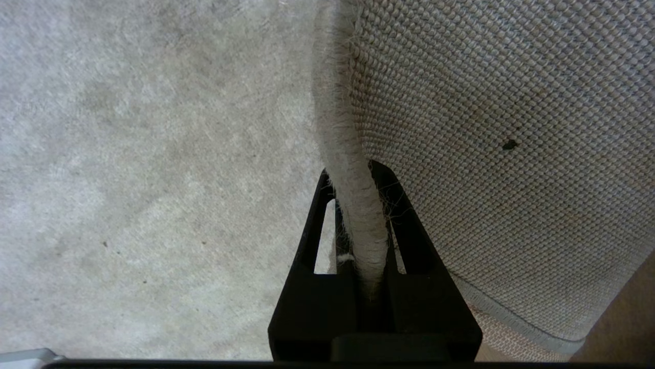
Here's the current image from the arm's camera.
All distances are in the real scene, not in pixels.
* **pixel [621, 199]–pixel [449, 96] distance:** 0.109 m
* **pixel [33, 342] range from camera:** 0.396 m
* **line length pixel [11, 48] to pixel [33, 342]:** 0.359 m
